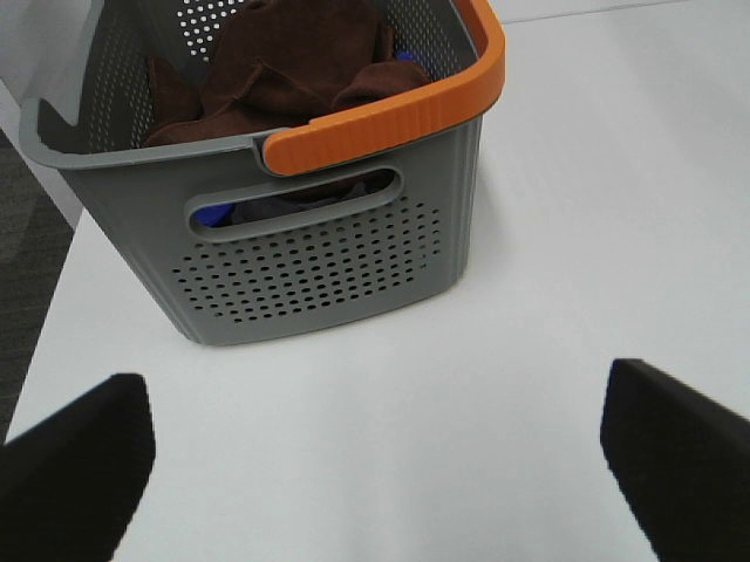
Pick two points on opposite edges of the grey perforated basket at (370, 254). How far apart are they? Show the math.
Real span ≈ 29.2 cm
Edge pixels: (67, 97), (452, 284)
Apparent span = √((452 - 67)² + (284 - 97)²) = 428 px
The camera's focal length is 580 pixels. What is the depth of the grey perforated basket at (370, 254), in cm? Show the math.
Depth = focal length · real span / apparent span = 580 · 29.2 / 428 = 39.6 cm
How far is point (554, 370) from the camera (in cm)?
39.5
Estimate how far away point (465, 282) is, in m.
0.451
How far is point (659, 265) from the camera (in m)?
0.444
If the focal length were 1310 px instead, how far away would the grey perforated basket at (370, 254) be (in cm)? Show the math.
Depth = focal length · real span / apparent span = 1310 · 29.2 / 428 = 89.4 cm
